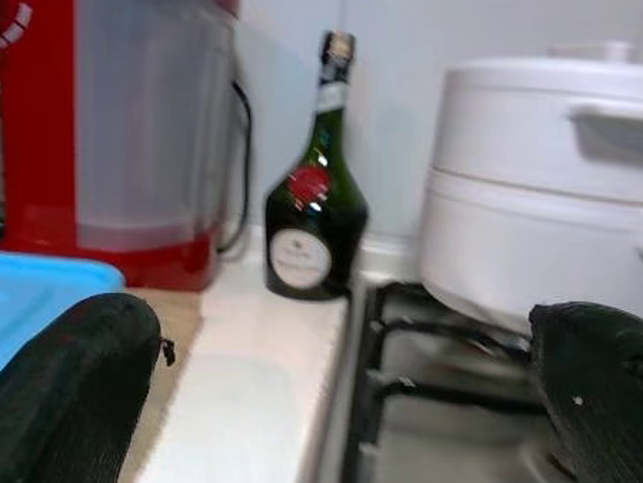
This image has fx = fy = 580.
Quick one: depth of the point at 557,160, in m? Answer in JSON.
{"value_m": 0.353}
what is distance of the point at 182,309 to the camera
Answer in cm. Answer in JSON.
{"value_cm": 42.6}
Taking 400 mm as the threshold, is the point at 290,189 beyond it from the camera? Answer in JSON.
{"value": true}
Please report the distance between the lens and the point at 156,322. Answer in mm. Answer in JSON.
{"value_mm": 98}
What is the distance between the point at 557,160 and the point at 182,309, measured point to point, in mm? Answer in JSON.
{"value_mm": 274}
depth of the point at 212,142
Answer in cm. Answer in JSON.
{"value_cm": 49.2}
